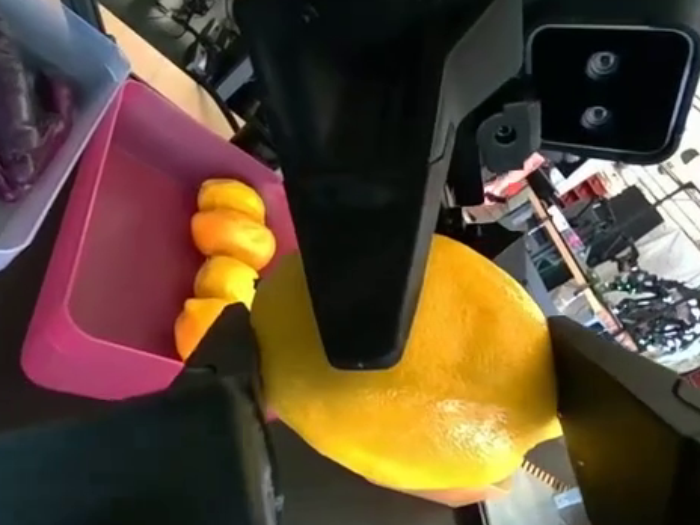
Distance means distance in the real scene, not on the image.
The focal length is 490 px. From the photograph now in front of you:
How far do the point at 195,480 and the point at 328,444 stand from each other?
0.152 feet

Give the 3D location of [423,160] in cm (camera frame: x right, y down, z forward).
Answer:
(1.1, -1.5, 7.2)

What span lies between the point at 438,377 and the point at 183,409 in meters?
0.051

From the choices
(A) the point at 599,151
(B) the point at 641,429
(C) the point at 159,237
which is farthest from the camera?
(C) the point at 159,237

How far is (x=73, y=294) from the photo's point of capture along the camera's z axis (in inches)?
13.66

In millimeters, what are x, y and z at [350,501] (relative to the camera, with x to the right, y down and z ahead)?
(1, 208, 430)

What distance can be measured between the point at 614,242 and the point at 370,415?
4.098 m

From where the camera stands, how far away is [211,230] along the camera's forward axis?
1.485 feet

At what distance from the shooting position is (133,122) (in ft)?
1.517

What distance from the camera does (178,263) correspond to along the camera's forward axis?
0.438 meters

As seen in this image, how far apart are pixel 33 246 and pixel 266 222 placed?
0.237m

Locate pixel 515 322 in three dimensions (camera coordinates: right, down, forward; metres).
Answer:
(0.031, 0.011, 0.090)

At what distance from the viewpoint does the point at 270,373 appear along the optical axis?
0.293 feet

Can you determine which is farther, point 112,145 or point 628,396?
point 112,145

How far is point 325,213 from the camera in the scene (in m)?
0.077

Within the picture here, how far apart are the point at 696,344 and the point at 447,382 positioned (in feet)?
13.787

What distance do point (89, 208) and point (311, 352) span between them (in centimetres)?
30.2

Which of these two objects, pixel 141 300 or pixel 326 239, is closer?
pixel 326 239

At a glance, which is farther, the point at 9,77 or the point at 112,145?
the point at 112,145

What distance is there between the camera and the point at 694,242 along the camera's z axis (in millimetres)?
3473

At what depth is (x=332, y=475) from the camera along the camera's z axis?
43.1cm

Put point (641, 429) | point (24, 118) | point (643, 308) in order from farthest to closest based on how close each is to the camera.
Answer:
point (643, 308), point (24, 118), point (641, 429)

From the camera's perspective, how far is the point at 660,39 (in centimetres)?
12.8
